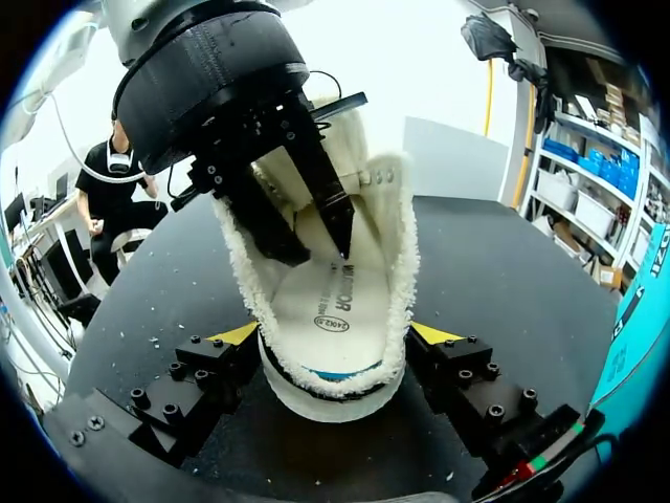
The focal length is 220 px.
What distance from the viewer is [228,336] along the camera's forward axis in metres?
0.088

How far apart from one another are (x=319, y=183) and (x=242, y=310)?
101 millimetres

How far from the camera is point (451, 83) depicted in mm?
1169

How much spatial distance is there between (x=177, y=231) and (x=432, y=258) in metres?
0.311

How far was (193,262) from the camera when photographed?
185 millimetres

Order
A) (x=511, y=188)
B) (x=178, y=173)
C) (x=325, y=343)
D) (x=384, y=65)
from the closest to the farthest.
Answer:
(x=325, y=343) < (x=384, y=65) < (x=178, y=173) < (x=511, y=188)

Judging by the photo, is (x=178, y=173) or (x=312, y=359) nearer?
(x=312, y=359)

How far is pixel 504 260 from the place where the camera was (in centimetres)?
21.0

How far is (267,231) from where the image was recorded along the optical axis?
0.446 ft

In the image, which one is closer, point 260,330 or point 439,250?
point 260,330

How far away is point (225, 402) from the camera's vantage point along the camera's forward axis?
62mm

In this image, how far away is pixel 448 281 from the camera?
17.9 cm

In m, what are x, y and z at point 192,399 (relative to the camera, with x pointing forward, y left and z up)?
(0.045, 0.044, -0.046)

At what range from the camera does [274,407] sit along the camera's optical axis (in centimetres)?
8.9

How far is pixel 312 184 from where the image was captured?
0.126 metres

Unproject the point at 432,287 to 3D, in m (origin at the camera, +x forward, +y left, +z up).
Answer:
(0.173, -0.082, -0.033)

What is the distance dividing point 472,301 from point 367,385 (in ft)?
0.441

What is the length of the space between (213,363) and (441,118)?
185.4 centimetres

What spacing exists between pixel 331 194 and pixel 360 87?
1531 millimetres

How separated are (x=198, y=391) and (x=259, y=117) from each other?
12.0 cm

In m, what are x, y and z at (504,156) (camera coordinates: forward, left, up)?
(0.352, -0.371, 0.203)

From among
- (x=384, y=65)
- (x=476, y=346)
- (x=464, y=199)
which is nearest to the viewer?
(x=476, y=346)
